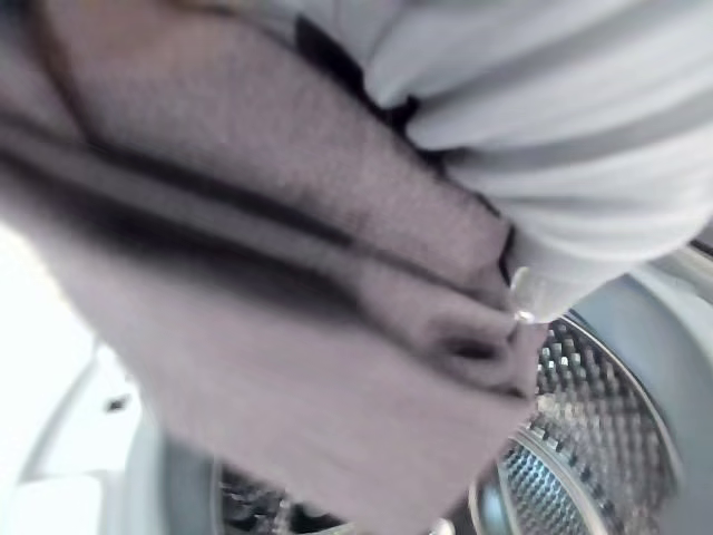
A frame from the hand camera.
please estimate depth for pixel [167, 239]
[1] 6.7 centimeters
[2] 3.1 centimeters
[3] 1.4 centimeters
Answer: [1]
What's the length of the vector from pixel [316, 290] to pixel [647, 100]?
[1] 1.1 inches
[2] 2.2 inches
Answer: [2]
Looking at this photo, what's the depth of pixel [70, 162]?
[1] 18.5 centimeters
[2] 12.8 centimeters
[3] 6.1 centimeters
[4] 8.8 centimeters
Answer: [3]
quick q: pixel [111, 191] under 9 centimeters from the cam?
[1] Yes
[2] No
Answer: [1]
